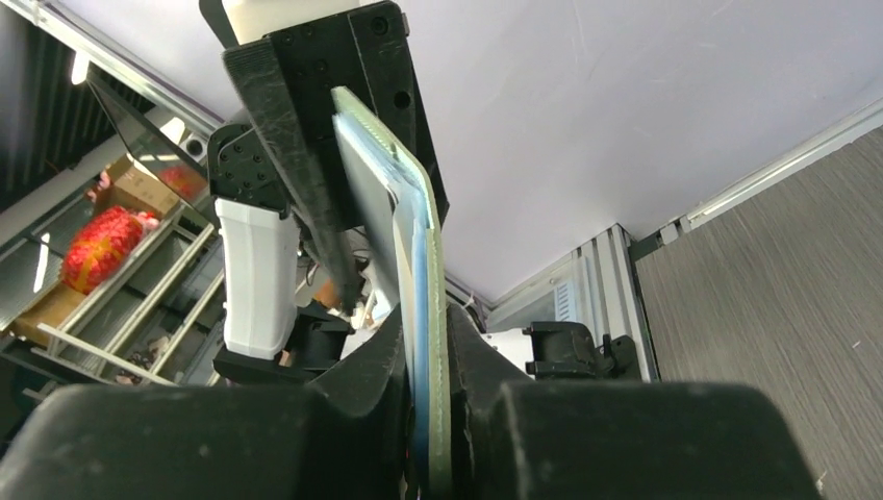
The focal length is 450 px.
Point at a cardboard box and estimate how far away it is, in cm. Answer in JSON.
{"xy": [56, 302], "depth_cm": 306.1}
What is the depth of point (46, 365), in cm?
304.6
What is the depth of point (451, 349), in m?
0.099
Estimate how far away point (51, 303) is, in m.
3.044
